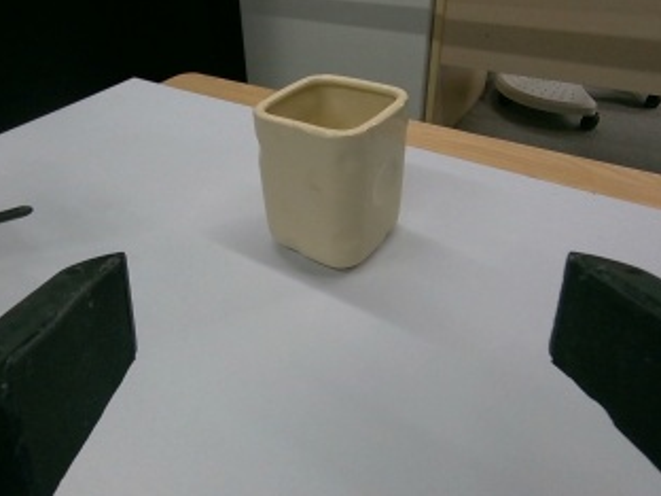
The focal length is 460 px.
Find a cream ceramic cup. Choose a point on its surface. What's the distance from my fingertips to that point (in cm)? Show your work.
Where the fingertips would meet: pixel (336, 268), depth ≈ 11.2 cm
Cream ceramic cup: pixel (346, 181), depth ≈ 26.9 cm
Ahead = object depth - fingertip depth = 26.9 - 11.2 = 15.7 cm
Right of the fingertips ≈ 1.8 cm
Down from the fingertips ≈ -4.2 cm
Straight-line distance = sqrt(ahead^2 + right^2 + down^2) = sqrt(15.7^2 + 1.8^2 + (-4.2)^2) = 16.4 cm
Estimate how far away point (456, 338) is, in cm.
27.2
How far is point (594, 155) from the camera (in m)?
1.57
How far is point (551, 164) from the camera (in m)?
0.45
